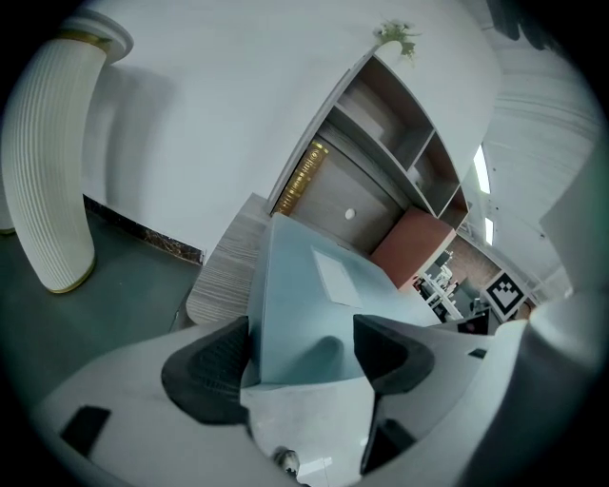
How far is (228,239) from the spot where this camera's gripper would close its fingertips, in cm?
17.9

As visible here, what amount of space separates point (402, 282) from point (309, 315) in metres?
0.57

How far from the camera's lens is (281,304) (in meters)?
0.10

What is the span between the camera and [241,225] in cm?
26.4

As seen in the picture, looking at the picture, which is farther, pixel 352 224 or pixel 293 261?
pixel 352 224

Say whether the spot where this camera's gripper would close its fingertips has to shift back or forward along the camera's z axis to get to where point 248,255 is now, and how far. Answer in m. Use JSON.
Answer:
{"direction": "forward", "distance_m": 0.105}

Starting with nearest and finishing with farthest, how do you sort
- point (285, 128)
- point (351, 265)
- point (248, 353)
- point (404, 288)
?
1. point (248, 353)
2. point (351, 265)
3. point (285, 128)
4. point (404, 288)

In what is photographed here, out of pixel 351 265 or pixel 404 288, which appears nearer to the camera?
pixel 351 265

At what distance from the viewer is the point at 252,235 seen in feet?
0.86

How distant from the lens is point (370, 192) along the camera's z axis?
1.780 ft

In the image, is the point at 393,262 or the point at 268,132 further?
the point at 393,262

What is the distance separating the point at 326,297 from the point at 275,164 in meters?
0.47

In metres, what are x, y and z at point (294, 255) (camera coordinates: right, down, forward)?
(-0.008, 0.009, 0.140)

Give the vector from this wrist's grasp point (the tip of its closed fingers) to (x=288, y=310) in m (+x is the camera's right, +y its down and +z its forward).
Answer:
(-0.018, -0.008, -0.014)

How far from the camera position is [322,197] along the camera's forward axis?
1.740 ft

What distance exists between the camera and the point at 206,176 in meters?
0.42

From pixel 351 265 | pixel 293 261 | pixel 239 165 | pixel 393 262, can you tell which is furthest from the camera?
pixel 393 262

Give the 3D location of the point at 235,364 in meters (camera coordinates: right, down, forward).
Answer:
(-0.037, 0.065, 0.061)

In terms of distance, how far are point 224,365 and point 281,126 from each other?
55.0 cm

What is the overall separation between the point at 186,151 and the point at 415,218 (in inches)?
36.89

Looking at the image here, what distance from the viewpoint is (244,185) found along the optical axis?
46.3 cm

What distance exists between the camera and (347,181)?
1.661 feet

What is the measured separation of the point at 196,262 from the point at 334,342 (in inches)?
28.42

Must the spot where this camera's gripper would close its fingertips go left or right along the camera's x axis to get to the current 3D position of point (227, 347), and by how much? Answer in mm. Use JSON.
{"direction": "left", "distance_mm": 45}

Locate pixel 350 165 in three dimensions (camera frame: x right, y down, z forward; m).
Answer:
(0.175, -0.301, 0.473)

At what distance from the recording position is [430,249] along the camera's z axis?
1.446 ft

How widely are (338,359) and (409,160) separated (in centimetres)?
57.6
